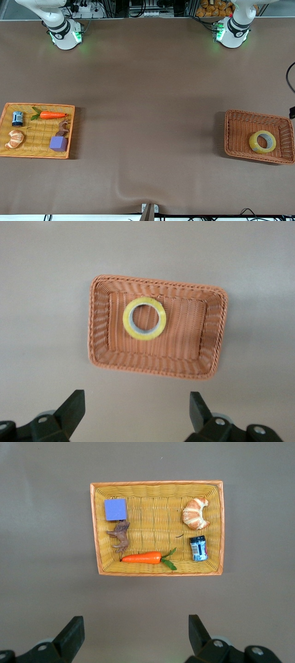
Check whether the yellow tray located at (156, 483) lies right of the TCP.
Yep.

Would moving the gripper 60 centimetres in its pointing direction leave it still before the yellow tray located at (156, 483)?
Nope.

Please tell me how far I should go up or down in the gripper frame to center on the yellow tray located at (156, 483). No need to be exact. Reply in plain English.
In the eye-in-hand camera, the up/down gap between the gripper's aim and the yellow tray located at (156, 483) is 22 centimetres up.

